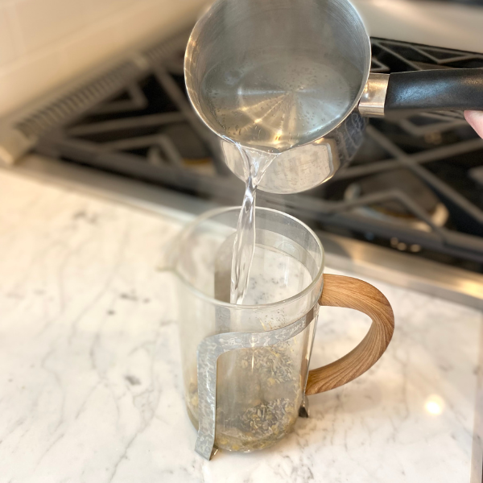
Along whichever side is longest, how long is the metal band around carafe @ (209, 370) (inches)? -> 5.2 inches
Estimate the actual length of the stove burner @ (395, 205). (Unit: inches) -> 4.6 inches
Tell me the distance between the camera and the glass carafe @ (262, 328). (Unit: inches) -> 20.6 inches
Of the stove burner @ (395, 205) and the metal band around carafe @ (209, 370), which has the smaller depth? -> the metal band around carafe
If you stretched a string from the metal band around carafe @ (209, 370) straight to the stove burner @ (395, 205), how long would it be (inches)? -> 15.1 inches
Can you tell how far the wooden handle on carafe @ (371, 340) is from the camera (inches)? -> 21.9 inches
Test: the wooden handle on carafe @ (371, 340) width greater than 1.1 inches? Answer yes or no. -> yes
